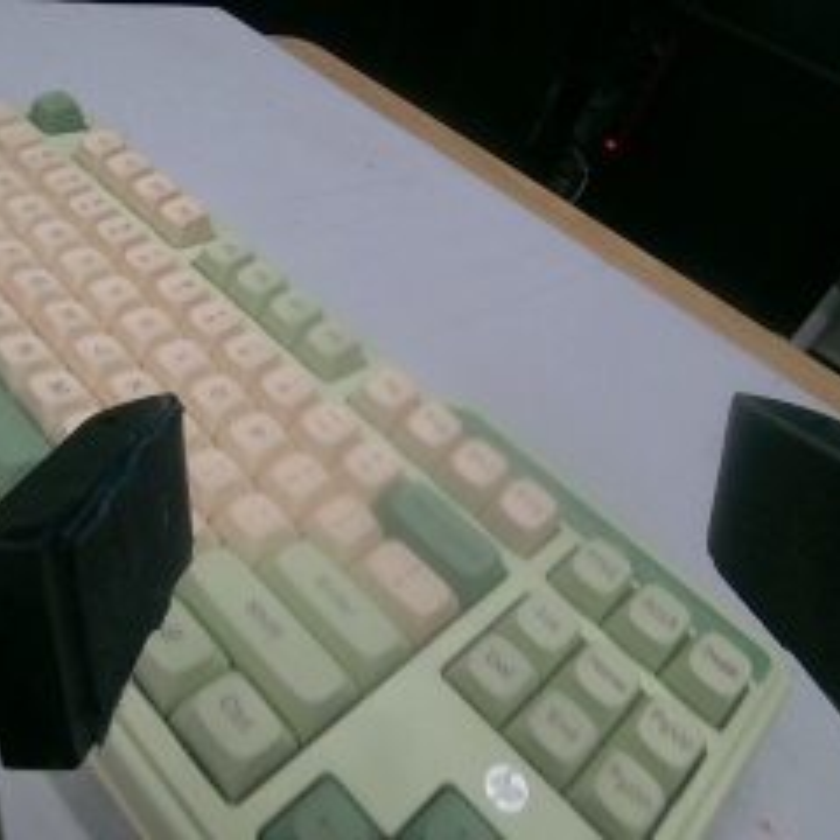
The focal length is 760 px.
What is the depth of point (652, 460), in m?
0.322
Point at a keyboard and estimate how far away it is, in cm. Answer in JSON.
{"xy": [439, 666], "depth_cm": 18.5}
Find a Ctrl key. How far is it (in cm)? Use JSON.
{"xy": [229, 726], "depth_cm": 15.6}
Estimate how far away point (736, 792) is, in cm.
21.4
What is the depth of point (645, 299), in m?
0.438
